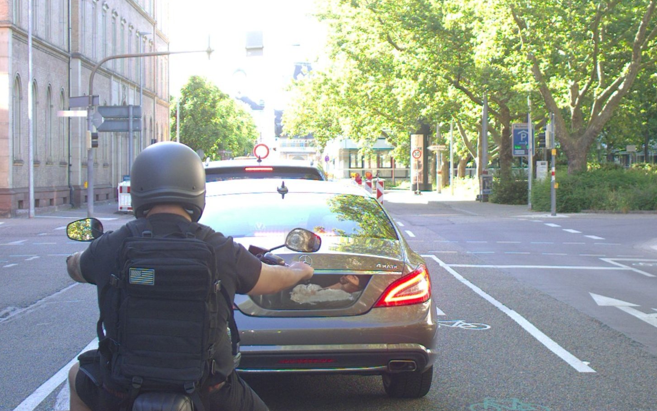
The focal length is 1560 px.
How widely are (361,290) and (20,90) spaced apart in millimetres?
40505

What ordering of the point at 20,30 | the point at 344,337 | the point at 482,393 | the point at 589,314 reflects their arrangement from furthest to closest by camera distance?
the point at 20,30 > the point at 589,314 > the point at 482,393 > the point at 344,337

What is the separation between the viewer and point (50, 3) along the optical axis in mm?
53716

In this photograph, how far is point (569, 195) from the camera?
5537 centimetres

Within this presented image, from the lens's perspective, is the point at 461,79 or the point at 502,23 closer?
the point at 502,23

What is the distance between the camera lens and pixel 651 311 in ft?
56.3

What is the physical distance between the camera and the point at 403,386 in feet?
33.5

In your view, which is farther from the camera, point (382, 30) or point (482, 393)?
point (382, 30)

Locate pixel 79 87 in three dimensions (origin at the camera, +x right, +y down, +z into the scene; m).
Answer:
(-9.50, -4.47, 59.47)

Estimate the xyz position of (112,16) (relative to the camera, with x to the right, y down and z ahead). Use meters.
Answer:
(-9.28, -8.07, 66.87)

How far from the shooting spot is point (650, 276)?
23072mm

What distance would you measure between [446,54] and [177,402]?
65915 millimetres

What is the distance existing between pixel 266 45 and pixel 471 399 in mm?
41951

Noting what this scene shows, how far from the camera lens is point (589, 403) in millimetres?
10296

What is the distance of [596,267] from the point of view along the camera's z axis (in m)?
25.0

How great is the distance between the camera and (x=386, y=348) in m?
9.16

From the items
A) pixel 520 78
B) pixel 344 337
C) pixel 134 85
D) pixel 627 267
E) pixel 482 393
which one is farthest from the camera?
pixel 134 85

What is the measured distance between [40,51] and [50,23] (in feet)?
9.02

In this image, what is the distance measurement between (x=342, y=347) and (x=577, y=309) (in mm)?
8632

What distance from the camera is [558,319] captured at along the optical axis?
634 inches

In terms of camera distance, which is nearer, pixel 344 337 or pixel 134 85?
pixel 344 337

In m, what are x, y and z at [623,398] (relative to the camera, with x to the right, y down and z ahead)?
(1.98, 1.29, 10.50)

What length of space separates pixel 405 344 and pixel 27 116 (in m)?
41.0
